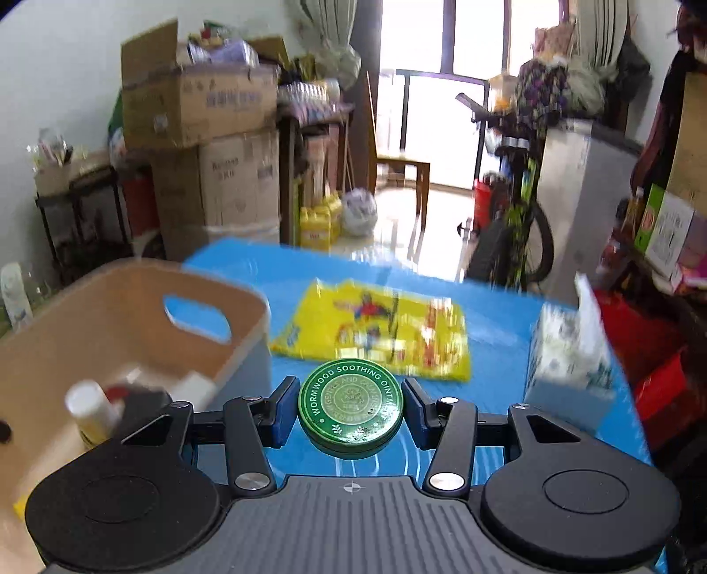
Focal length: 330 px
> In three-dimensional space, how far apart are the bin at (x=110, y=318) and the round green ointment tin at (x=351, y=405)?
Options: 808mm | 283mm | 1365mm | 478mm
283mm
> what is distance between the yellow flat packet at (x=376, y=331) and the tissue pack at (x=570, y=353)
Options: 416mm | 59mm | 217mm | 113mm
217mm
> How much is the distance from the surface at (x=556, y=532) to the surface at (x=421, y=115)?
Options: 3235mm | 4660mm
3235mm
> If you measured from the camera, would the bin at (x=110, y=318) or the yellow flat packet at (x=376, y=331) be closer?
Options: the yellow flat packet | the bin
the bin
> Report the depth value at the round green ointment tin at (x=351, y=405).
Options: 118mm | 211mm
118mm
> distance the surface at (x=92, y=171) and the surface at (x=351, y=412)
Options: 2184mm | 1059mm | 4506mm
1059mm
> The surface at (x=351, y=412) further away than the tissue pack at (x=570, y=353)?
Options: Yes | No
No
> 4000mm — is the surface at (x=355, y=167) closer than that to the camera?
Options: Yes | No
Yes
